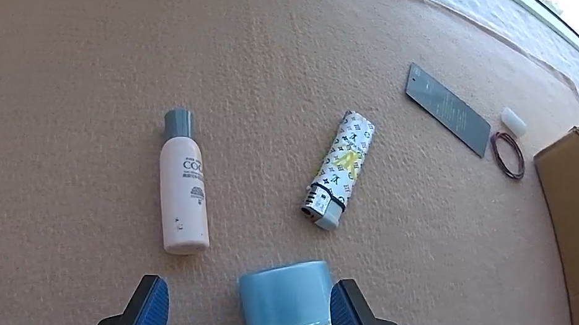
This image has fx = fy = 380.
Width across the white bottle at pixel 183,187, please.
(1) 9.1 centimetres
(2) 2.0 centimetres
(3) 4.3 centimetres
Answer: (2)
